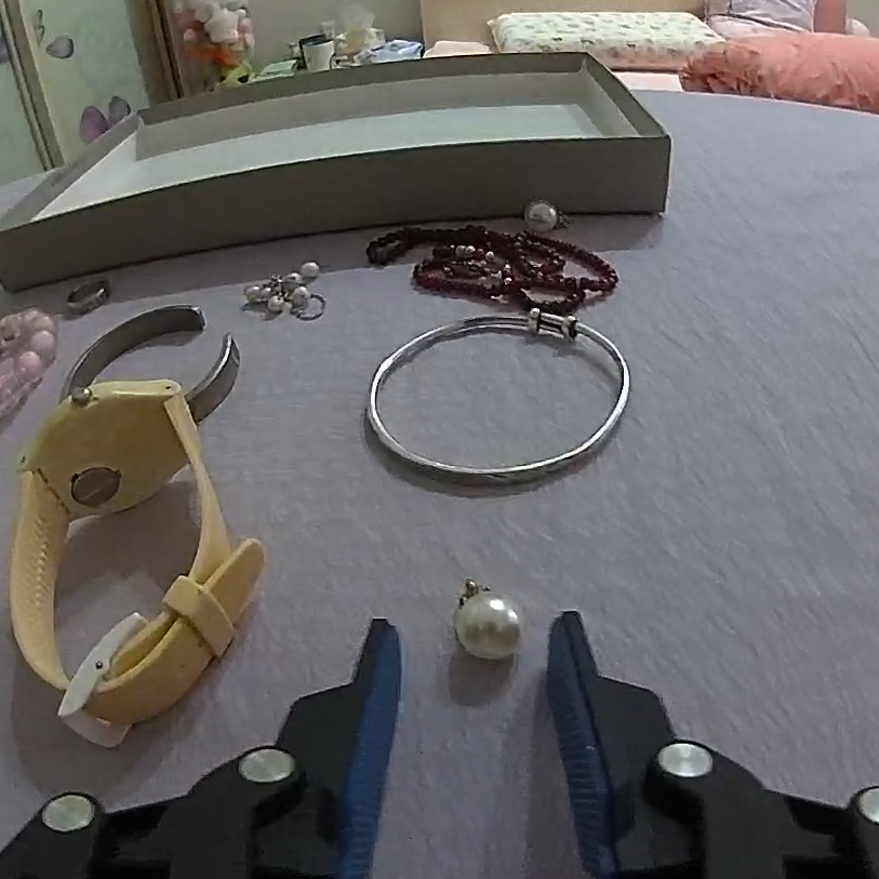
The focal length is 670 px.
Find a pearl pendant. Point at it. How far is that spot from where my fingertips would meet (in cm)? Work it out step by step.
Where the fingertips would meet: at (481, 652), depth ≈ 12.9 cm
Pearl pendant: at (485, 624), depth ≈ 12.1 cm
Ahead = object depth − fingertip depth = 12.1 − 12.9 = -0.8 cm
Right of the fingertips ≈ 0.1 cm
Down from the fingertips ≈ -0.8 cm
Distance = √(ahead² + right² + down²) = √((-0.8)² + 0.1² + (-0.8)²) = 1.1 cm
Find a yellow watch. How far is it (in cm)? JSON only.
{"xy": [112, 443], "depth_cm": 14.2}
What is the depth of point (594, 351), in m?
0.193
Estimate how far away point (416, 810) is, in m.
0.106
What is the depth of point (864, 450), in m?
0.158
